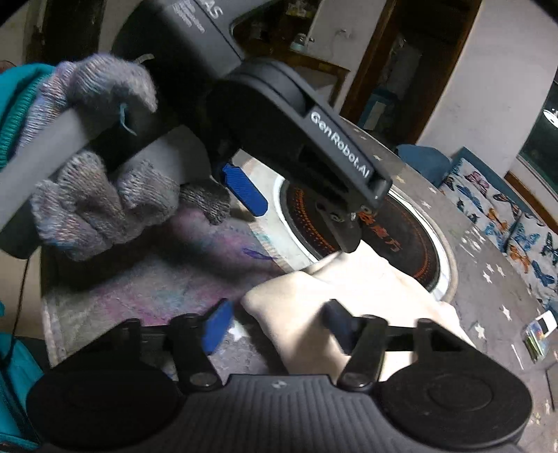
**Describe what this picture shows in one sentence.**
A black robotic gripper reaches over a dark tabletop around a pale, soft-looking item, with a round black object with a light rim behind it and blue patterned fabric in the background.

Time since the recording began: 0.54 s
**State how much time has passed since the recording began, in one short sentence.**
0.54 s have passed since the recording began.

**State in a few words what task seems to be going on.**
Handling a pale, soft-looking item

**Please give distance of the hob seen at [384, 237] from the spot at pixel [97, 328]. No need to be exact. Spell it out.**
Thirty-one centimetres.

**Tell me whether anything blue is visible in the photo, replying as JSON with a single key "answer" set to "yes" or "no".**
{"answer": "yes"}

